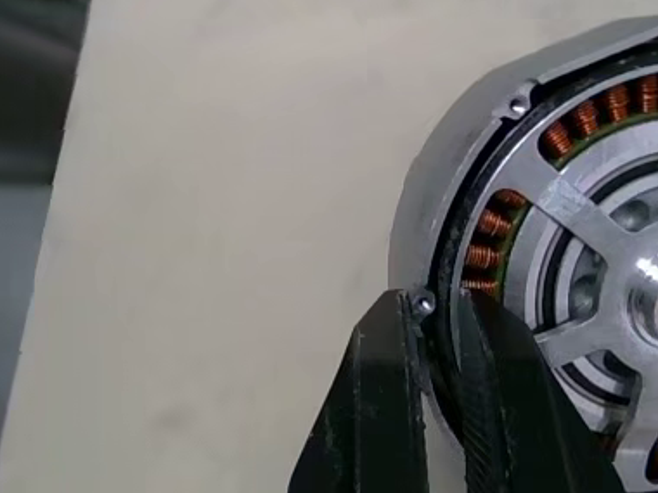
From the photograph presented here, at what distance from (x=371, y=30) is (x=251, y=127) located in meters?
0.043

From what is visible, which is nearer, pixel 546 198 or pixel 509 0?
pixel 546 198

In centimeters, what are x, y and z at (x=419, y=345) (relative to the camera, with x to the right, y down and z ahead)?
(1.3, 1.4, 9.9)

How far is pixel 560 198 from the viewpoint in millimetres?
97

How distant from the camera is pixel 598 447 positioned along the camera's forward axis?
0.071 meters

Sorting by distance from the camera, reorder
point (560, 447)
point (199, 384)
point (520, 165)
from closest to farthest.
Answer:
point (560, 447) < point (520, 165) < point (199, 384)

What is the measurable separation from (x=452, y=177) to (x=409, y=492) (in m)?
0.046

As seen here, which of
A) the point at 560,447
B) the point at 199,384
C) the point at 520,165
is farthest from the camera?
the point at 199,384

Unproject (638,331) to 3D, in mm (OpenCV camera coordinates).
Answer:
(46, 13, 100)

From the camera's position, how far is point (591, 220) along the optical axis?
0.321 ft

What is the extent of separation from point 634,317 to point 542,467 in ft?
0.132

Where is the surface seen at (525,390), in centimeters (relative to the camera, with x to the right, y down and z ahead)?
(2.2, 1.6, 7.7)

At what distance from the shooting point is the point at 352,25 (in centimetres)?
18.9

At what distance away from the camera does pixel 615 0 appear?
0.190 m

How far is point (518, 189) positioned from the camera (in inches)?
3.80

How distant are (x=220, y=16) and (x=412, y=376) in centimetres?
14.2

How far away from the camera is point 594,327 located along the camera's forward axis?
100 mm

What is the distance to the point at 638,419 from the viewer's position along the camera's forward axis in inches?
4.06

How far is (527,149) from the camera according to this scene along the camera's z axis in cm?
9.5

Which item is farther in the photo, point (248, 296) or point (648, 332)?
point (248, 296)

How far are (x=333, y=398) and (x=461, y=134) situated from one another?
0.150 ft

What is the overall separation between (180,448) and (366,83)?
10.6cm

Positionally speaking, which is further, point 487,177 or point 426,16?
point 426,16
